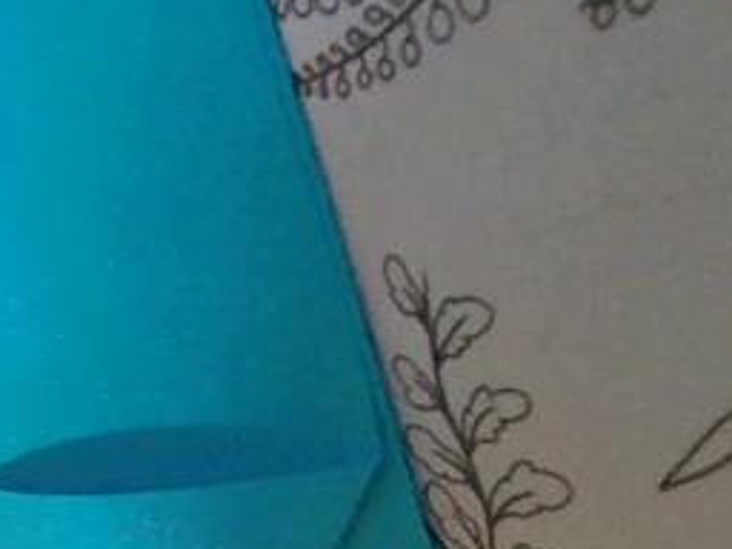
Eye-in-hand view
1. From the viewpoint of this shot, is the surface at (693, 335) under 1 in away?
no
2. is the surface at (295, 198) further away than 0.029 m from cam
yes
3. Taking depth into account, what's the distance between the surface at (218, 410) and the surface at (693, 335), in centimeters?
3.6
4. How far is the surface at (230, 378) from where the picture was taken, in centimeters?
7.8
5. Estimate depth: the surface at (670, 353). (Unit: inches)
2.3
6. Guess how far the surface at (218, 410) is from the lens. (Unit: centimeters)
8.0
